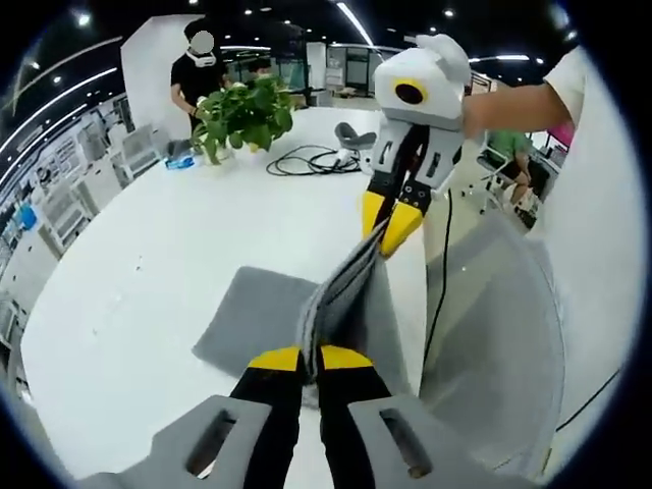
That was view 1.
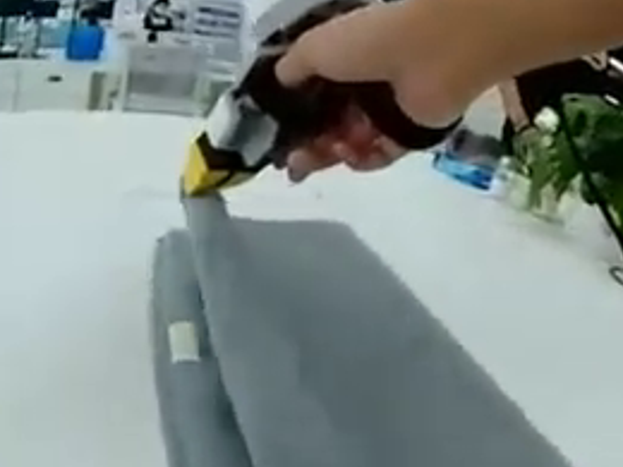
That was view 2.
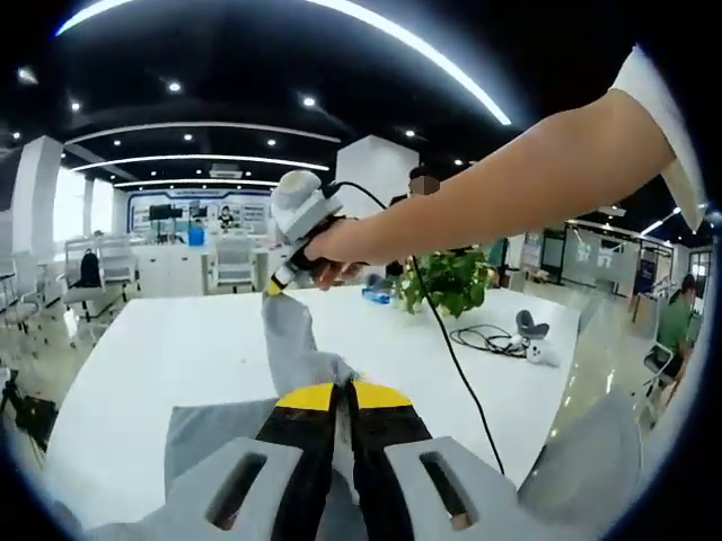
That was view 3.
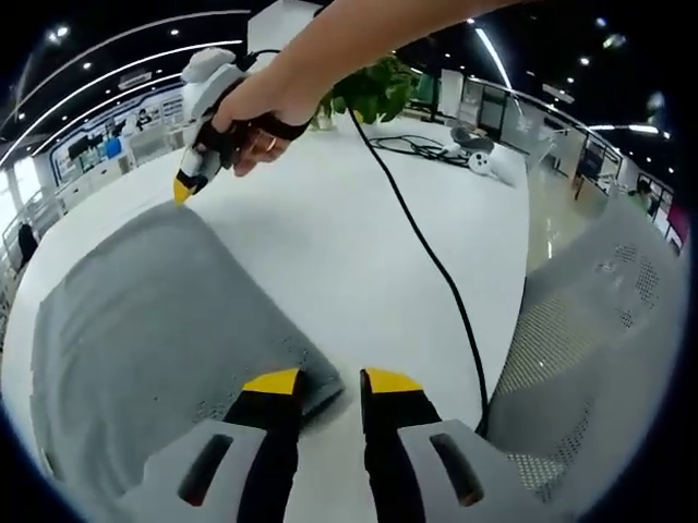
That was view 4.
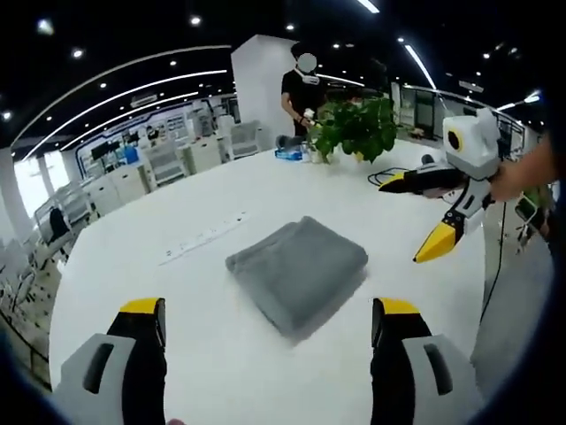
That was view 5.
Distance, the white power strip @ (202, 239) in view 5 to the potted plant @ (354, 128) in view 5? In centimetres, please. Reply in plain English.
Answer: A straight line from the white power strip @ (202, 239) in view 5 to the potted plant @ (354, 128) in view 5 would be 62 cm long.
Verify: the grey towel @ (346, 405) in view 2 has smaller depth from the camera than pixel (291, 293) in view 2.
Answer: Yes
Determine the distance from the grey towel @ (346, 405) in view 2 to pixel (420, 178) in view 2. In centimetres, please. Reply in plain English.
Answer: The straight-line distance between the grey towel @ (346, 405) in view 2 and pixel (420, 178) in view 2 is 82 cm.
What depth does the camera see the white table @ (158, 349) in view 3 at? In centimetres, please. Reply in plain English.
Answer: In camera coordinates, the white table @ (158, 349) in view 3 has a depth of 47 cm.
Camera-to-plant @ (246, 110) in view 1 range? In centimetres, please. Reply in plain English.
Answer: The distance between the lens and the plant @ (246, 110) in view 1 is 53 cm.
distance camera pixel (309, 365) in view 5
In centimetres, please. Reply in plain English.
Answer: Judging by eye, pixel (309, 365) in view 5 is 18 cm from the camera.
